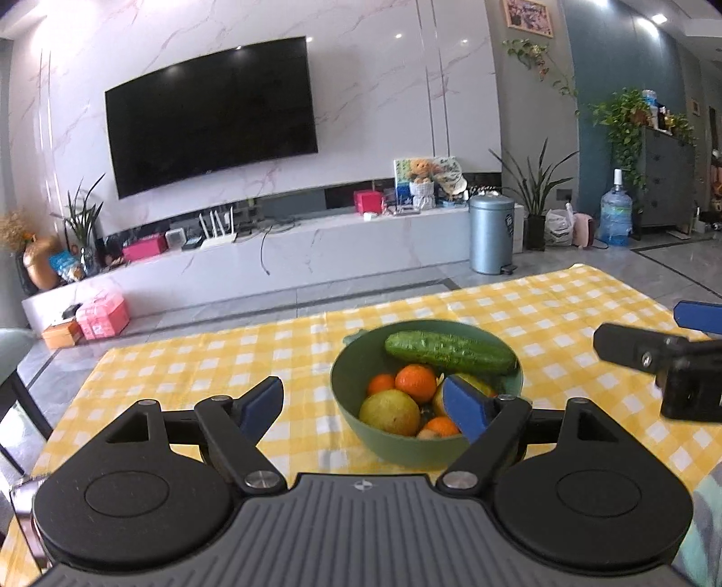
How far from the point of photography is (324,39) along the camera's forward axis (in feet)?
4.798

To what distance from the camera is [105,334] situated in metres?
1.471

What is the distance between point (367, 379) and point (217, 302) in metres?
1.561

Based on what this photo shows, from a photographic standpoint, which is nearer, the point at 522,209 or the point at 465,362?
the point at 465,362

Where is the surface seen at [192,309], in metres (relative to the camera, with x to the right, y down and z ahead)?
(-0.937, 0.039, 1.688)

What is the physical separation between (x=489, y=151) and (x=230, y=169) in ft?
5.225

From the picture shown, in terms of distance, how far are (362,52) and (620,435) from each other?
2070mm

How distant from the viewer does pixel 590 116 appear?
184.8cm

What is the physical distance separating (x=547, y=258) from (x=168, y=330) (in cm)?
219.7

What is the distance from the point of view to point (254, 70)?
1.400m

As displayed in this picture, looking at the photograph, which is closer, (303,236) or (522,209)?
(303,236)

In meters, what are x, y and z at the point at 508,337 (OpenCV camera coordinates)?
(0.229, 0.055, 0.492)

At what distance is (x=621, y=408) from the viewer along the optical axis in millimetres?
311

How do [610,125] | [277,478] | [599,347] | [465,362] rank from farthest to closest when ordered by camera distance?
[610,125] > [465,362] > [599,347] > [277,478]

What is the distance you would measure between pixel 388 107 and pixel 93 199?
190.6 centimetres

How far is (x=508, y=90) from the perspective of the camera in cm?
176.5

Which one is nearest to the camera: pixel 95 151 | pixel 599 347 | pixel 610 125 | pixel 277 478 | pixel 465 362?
pixel 277 478

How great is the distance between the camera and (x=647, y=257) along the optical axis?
1.747 metres

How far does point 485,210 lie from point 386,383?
145.9 centimetres

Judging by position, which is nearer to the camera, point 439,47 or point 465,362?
point 465,362

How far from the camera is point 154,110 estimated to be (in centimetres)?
136.5

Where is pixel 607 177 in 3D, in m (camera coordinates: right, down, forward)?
(1.997, -1.012, 2.069)

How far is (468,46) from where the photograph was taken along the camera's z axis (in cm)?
158.7
